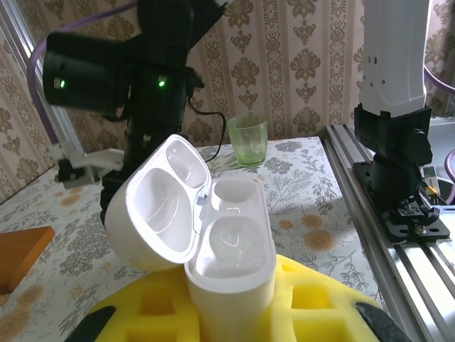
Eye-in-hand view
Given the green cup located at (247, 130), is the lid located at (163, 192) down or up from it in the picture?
down
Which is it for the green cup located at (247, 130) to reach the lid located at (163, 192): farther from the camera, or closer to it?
closer
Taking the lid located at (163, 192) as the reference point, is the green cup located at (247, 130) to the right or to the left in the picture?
right
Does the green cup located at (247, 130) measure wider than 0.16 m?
No.
